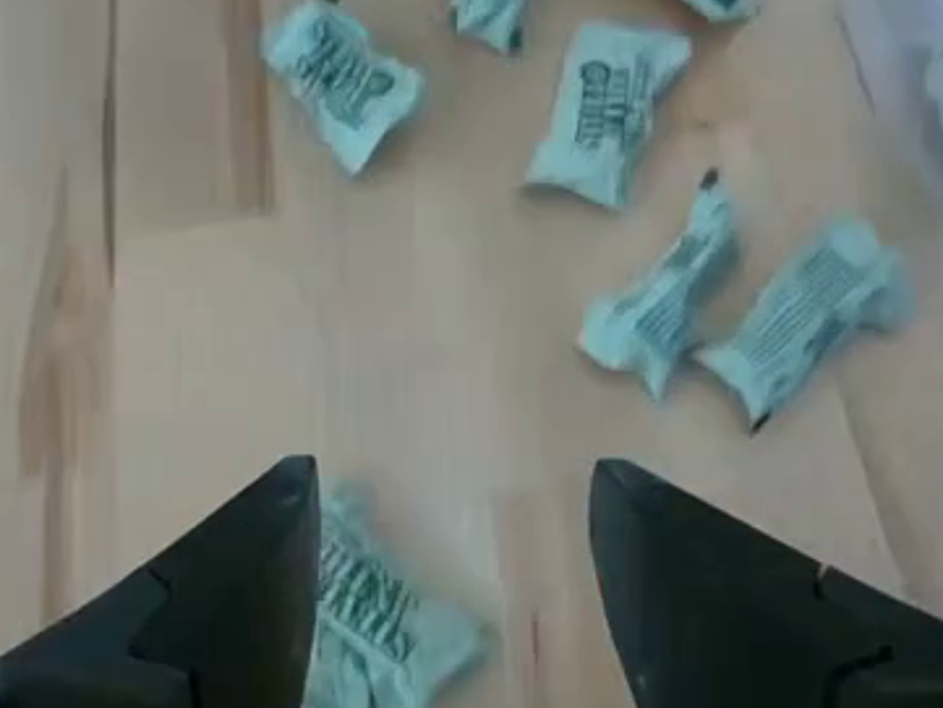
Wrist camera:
how far sideways is the rectangular packet at (625, 61) from the tool tip -> Right by 56 mm.
vertical offset, wrist-cam image, gripper line to the rectangular packet at (625, 61) -> Up by 50 mm.
Along the gripper's axis, how far is the rectangular packet at (625, 61) ahead of the jaws? -> ~147 mm.
